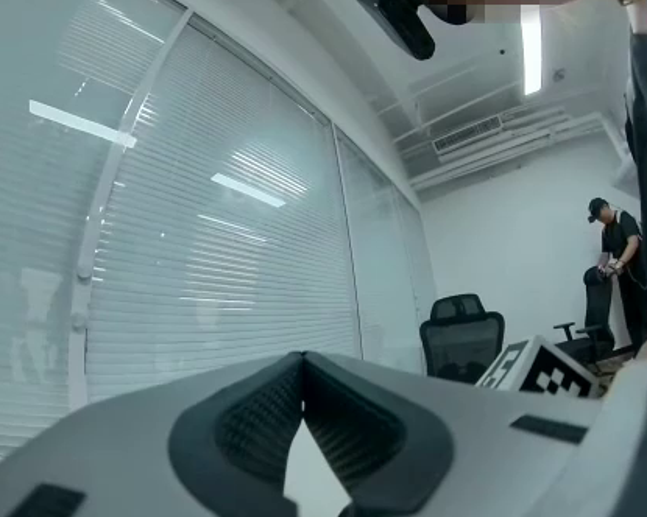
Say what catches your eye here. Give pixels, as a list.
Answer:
- ceiling light strip [532, 47]

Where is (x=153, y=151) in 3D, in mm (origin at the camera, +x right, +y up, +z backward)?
(-463, 289, -505)

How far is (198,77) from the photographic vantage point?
65.5cm

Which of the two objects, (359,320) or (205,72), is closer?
(205,72)

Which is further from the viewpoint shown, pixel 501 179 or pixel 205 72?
pixel 501 179

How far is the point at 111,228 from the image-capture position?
0.403 metres

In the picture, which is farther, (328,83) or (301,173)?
(328,83)

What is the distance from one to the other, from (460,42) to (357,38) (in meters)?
1.043

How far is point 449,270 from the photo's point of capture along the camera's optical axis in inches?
108.81

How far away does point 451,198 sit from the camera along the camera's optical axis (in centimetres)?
288.7

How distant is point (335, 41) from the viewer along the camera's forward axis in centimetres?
165.7

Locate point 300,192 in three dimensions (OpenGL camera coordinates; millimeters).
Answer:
(-101, 293, -1004)

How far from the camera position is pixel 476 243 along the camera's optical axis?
2.647 m

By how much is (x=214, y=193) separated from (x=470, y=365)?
5.002 ft

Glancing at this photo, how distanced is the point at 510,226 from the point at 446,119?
5.009ft

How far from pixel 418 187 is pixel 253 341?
9.751 feet

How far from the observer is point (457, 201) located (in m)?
2.842

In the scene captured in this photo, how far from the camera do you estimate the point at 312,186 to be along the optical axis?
43.26 inches
